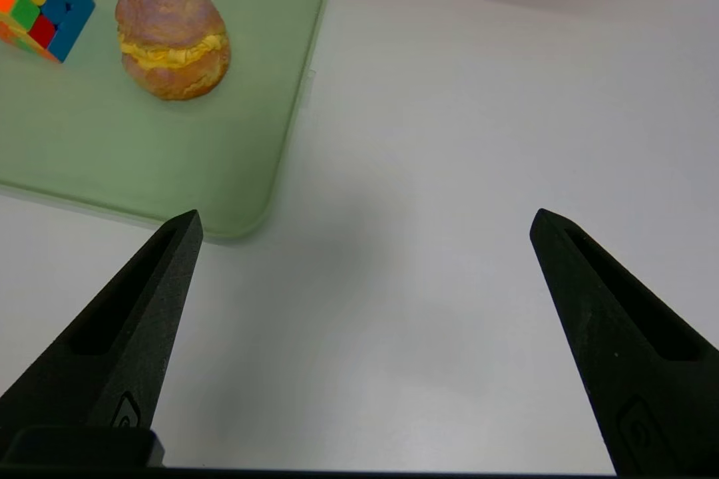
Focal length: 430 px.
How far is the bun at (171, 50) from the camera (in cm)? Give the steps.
True size: about 7.0 cm
Edges: (121, 50), (230, 50)
Size in pixels = 230 - 121 = 109 px
Distance from the camera = focal length * true size / size in pixels = 430 * 7.0 / 109 = 27.6 cm
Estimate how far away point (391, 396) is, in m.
0.280
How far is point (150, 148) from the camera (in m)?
0.310
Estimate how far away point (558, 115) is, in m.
0.307
